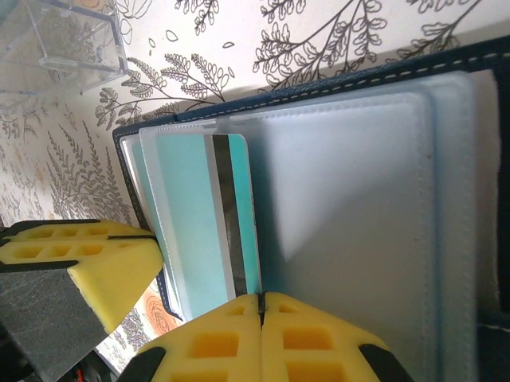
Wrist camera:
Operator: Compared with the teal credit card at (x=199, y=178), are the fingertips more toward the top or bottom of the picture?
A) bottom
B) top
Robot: A
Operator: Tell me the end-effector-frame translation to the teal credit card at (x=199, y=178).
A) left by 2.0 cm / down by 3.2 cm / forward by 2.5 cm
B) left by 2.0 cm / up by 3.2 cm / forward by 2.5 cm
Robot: B
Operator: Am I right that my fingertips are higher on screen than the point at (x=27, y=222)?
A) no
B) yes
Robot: A
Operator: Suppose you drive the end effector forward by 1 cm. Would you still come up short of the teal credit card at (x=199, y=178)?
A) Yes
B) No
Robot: A
